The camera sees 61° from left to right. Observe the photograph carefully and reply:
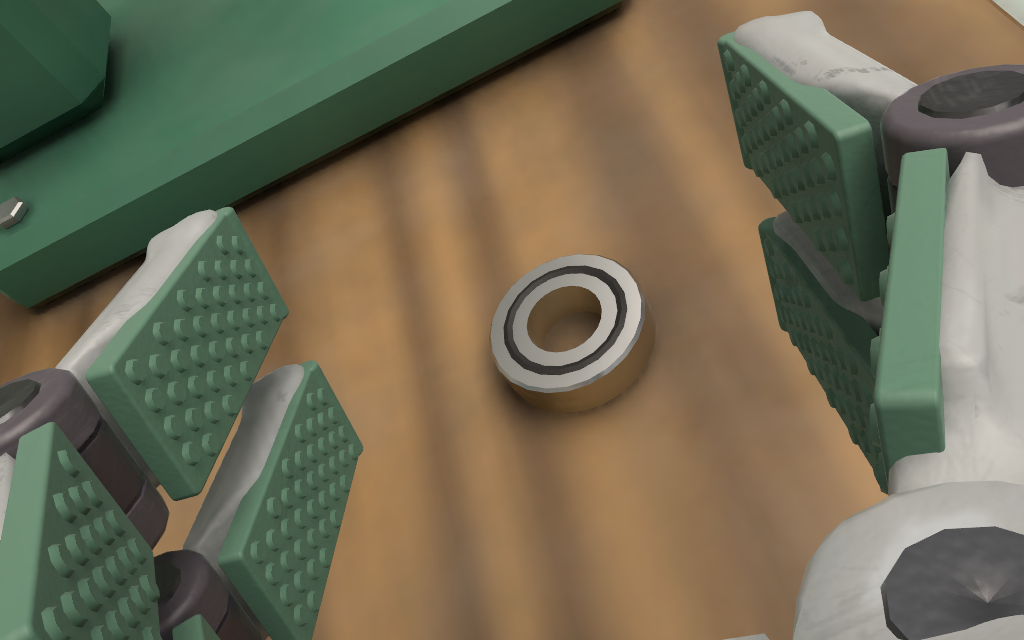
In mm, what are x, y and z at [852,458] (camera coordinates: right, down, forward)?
(90, 37, 228)

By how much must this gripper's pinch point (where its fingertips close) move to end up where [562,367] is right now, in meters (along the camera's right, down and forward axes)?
(0.014, 0.017, 0.132)

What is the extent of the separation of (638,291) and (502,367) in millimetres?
48

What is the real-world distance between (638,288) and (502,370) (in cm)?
4.9

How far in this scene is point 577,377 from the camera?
257mm

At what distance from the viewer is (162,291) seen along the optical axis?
110mm

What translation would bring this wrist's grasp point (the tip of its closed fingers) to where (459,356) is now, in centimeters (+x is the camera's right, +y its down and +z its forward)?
(-1.9, 1.5, 17.0)

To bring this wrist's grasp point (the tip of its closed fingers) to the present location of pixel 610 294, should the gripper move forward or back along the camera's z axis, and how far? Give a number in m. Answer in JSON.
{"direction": "forward", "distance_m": 0.141}

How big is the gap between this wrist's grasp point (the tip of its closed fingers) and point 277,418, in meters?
0.04

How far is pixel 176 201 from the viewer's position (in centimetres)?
38.0

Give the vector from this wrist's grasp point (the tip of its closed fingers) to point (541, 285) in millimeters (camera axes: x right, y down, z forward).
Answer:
(9, -9, 153)

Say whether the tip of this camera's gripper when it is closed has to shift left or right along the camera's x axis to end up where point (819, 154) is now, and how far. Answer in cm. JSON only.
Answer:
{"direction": "right", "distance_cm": 3.1}

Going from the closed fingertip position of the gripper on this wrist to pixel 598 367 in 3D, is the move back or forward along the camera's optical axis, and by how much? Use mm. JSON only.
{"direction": "forward", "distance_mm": 127}

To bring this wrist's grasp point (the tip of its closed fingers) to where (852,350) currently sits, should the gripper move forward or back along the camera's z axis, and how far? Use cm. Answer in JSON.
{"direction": "back", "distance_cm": 2.6}

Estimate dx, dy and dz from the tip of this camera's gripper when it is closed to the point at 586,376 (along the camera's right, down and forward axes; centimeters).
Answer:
(2.1, 1.9, 12.7)

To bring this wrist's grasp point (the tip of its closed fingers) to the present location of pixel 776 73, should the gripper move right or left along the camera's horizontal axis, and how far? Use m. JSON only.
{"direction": "right", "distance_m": 0.030}

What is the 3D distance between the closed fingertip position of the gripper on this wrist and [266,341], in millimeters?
39

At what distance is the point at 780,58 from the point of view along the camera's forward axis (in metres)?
0.10

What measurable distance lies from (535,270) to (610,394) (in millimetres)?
51

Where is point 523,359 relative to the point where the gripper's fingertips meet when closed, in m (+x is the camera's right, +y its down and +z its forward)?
(0.002, 0.014, 0.139)
